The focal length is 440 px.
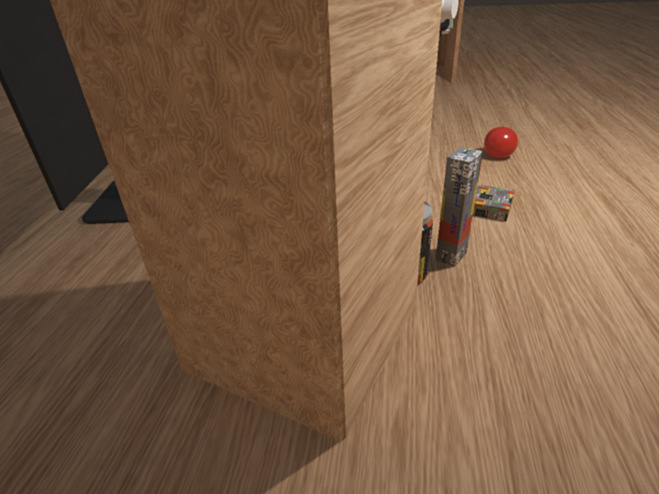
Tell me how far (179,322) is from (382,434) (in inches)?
10.60

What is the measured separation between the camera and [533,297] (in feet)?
2.20

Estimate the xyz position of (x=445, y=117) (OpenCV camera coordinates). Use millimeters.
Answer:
(363, -407, 1369)

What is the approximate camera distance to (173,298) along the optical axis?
1.631 ft

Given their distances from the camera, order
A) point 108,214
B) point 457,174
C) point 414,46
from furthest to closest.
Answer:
point 108,214
point 457,174
point 414,46

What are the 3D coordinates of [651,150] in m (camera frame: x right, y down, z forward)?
(0.811, -0.242, 1.095)

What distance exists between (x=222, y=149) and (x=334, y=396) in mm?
270

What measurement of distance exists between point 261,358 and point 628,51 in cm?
233.6

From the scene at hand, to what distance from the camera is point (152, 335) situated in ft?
2.11

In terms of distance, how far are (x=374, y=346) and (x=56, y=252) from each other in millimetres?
664

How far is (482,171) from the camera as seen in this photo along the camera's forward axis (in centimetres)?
103.9

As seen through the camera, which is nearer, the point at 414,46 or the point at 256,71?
the point at 256,71

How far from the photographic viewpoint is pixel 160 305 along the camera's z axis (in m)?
0.52

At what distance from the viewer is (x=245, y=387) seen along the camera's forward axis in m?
0.53

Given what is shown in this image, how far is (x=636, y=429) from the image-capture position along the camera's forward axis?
0.49m

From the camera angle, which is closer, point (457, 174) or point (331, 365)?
point (331, 365)

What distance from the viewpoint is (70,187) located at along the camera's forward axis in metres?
0.74

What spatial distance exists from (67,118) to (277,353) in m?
0.58

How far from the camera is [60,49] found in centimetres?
73.4

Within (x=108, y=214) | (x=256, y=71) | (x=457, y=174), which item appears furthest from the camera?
(x=108, y=214)

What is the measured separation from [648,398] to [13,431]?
29.75 inches

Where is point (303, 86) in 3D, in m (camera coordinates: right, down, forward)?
(-0.016, -0.102, 0.278)

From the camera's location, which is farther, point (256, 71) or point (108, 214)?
point (108, 214)
